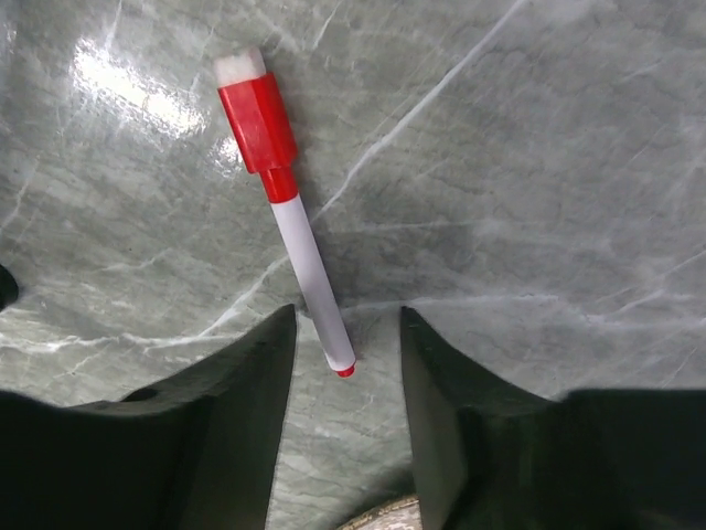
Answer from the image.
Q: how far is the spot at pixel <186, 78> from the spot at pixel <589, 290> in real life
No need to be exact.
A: ~139 millimeters.
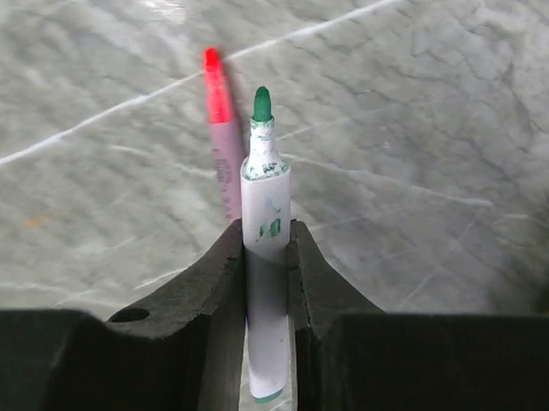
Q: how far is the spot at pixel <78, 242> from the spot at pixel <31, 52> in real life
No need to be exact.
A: ~85 millimeters.
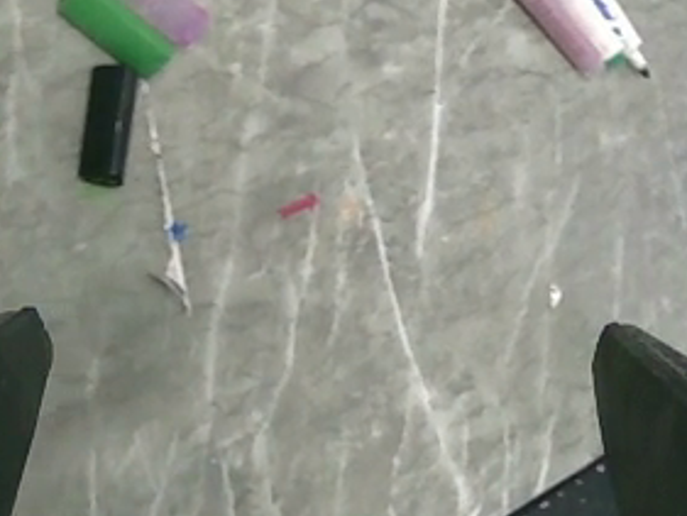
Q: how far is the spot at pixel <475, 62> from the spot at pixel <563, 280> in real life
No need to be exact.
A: ~98 millimeters.
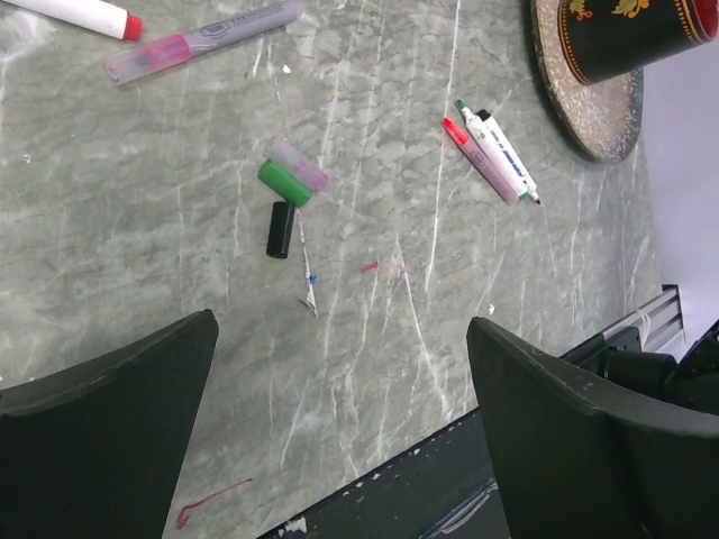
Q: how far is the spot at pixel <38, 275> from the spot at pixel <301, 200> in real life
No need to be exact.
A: ~129 millimeters.
